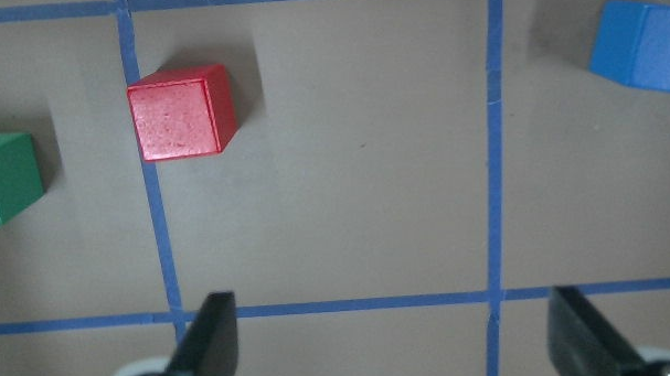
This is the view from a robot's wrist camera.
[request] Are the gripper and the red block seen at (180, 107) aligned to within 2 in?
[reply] nope
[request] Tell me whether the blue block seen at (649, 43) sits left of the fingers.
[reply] nope
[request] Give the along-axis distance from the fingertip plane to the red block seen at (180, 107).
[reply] roughly 0.150 m
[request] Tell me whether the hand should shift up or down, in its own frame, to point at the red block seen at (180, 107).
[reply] up
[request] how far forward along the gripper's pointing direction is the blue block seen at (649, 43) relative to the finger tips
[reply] roughly 0.143 m
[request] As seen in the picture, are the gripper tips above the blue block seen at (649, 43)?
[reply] nope
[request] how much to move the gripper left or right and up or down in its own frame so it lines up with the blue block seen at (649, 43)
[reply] 0.161 m to the right, 0.088 m up
